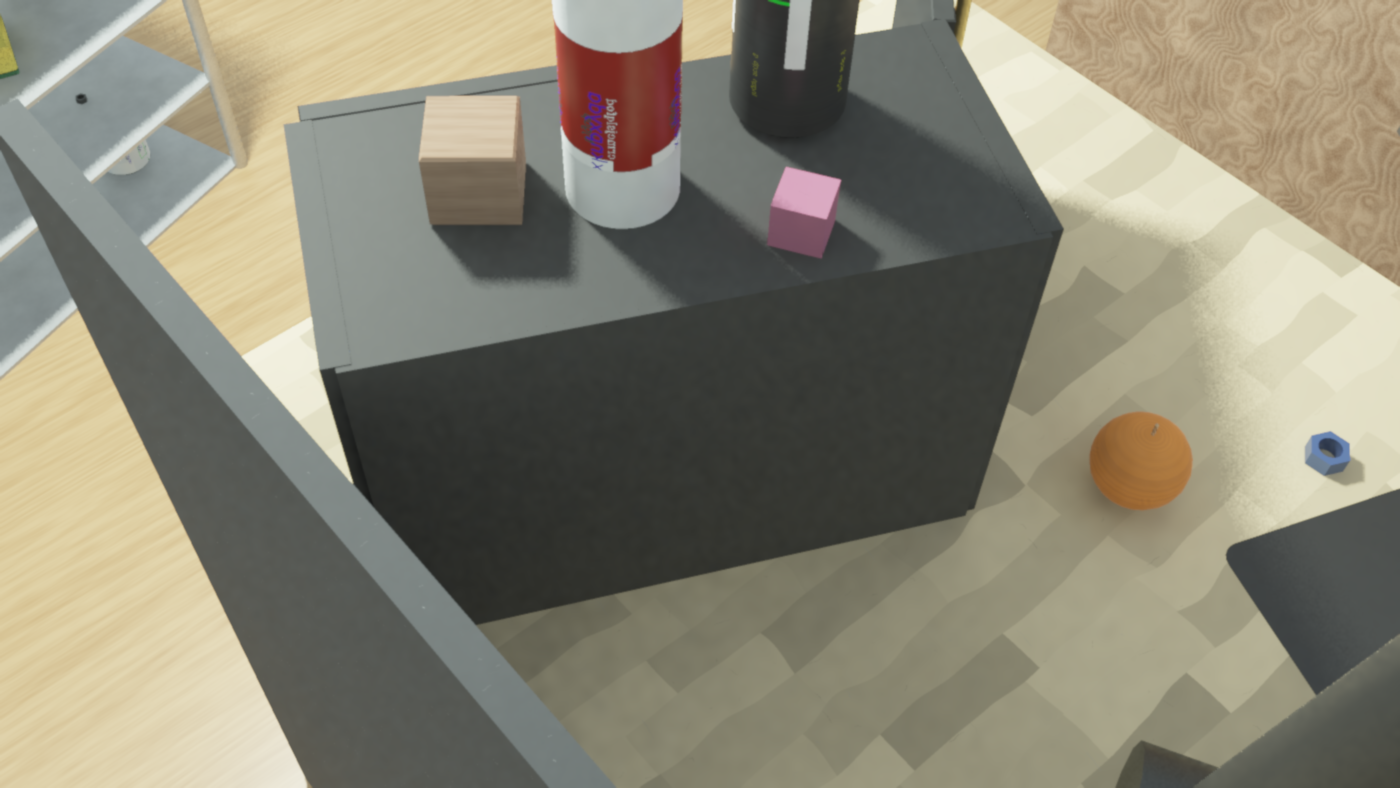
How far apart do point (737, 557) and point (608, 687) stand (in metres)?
0.117

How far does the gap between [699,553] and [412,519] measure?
0.196 meters

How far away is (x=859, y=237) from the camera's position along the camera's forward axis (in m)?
0.755

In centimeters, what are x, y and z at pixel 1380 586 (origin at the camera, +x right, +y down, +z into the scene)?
(43.9, 12.4, 94.8)

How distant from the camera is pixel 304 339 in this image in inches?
41.32

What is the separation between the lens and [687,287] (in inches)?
28.81

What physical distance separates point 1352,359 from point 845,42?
0.525 metres

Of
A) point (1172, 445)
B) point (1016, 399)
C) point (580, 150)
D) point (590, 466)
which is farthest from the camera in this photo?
point (1016, 399)

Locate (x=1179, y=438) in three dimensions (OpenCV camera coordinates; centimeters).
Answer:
(30.9, 2.9, 94.7)

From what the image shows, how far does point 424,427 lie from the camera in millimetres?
745

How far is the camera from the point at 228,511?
0.880 metres

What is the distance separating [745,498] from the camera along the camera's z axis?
882 mm

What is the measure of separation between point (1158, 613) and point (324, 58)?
5.420 feet

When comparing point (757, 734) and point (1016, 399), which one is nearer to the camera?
point (757, 734)

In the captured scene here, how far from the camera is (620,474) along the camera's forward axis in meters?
0.826

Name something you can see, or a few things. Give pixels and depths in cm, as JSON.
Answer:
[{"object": "nut", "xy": [1331, 446], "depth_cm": 100.7}, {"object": "cube", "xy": [473, 160], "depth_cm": 71.7}]

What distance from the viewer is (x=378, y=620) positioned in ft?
2.217

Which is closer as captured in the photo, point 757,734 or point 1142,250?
point 757,734
